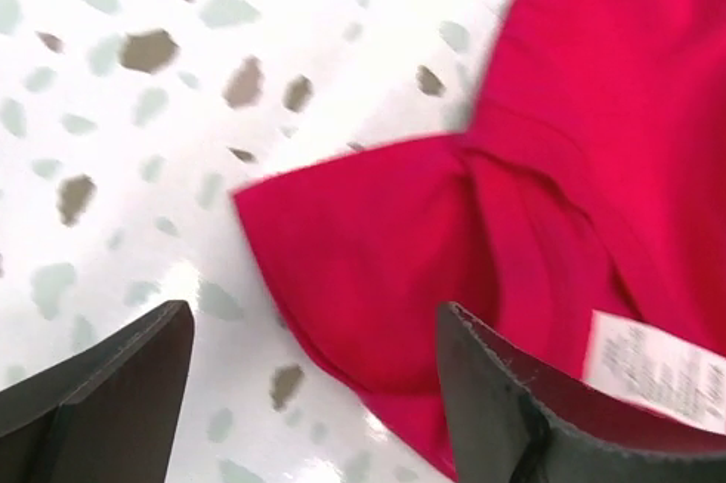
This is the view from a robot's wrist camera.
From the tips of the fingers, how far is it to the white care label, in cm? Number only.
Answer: 9.9
